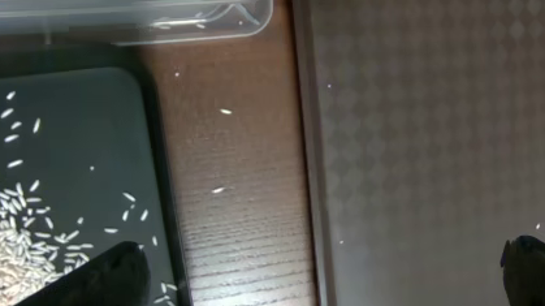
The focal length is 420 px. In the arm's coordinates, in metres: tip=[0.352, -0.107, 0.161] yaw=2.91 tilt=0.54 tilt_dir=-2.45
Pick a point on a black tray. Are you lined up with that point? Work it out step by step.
Black tray: pixel (94, 151)
Going straight down, the gripper lands at: (225, 158)
Gap right in the image ≈ -0.070 m
Gap up in the image ≈ 0.007 m
Image right, in the arm's axes = (cos(yaw), sin(yaw)) = (cos(2.91), sin(2.91)) = (-0.973, 0.230)
Image up, in the arm's axes = (-sin(yaw), cos(yaw)) = (-0.230, -0.973)
Move = gap right × image right + gap up × image up = -0.070 × (-0.973, 0.230) + 0.007 × (-0.230, -0.973) = (0.067, -0.023) m
Target = tip + move = (0.352, -0.107) + (0.067, -0.023) = (0.419, -0.130) m
Distance to move = √(0.067² + (-0.023)²) = 0.071 m
Lined up (within 0.02 m)? 0.071 ≥ 0.02, so no
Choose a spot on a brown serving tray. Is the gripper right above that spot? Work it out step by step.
Brown serving tray: pixel (476, 149)
Going straight down, the gripper lands at: (225, 158)
Gap right in the image ≈ 0.182 m
Gap up in the image ≈ 0.001 m
Image right, in the arm's axes = (cos(yaw), sin(yaw)) = (cos(2.91), sin(2.91)) = (-0.973, 0.230)
Image up, in the arm's axes = (-sin(yaw), cos(yaw)) = (-0.230, -0.973)
Move = gap right × image right + gap up × image up = 0.182 × (-0.973, 0.230) + 0.001 × (-0.230, -0.973) = (-0.177, 0.041) m
Target = tip + move = (0.352, -0.107) + (-0.177, 0.041) = (0.175, -0.066) m
Distance to move = √((-0.177)² + 0.041²) = 0.182 m
Lined up (within 0.02 m)? 0.182 ≥ 0.02, so no
